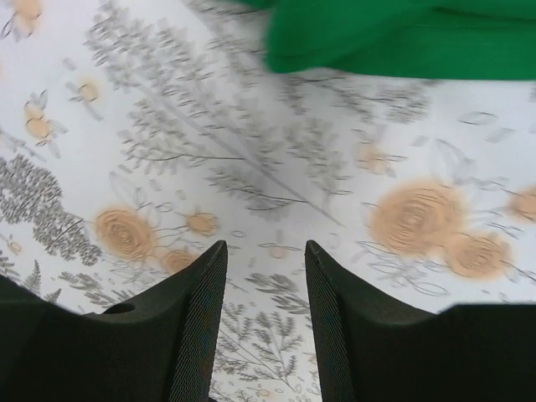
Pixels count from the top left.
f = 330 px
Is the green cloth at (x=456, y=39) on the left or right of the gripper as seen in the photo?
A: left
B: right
B
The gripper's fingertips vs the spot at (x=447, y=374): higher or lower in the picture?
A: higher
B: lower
A
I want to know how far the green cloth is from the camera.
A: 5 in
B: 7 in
A
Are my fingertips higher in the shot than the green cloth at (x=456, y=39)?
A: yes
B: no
B
